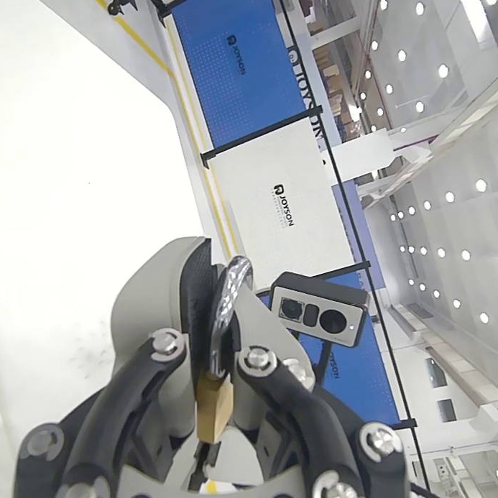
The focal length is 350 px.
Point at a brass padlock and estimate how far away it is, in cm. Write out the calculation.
Pixel: (213, 393)
Endpoints: (214, 376), (214, 443)
Apparent size = 443 - 376 = 67 px
True size ≈ 2.4 cm
Depth = focal length × true size / apparent size = 350 × 2.4 / 67 = 12.5 cm
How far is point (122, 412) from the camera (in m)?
0.076
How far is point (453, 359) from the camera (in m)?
5.842
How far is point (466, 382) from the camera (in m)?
5.581
